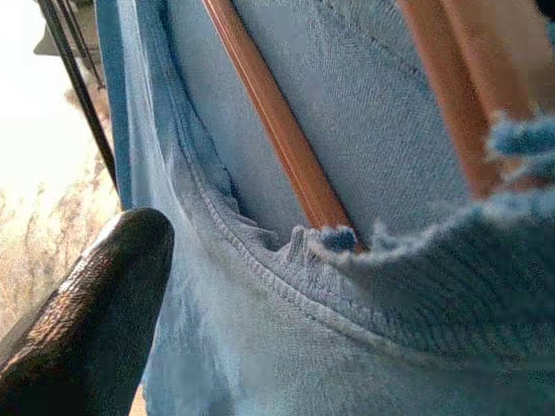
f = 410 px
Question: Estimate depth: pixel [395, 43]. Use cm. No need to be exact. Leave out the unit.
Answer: 7

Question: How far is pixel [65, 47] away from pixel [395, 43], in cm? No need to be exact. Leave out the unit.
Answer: 67

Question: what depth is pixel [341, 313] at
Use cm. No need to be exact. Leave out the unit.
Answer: 7

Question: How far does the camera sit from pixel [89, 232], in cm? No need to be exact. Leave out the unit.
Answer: 87

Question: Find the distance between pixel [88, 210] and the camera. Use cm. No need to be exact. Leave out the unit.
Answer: 90

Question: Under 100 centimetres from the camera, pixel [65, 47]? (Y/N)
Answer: Y

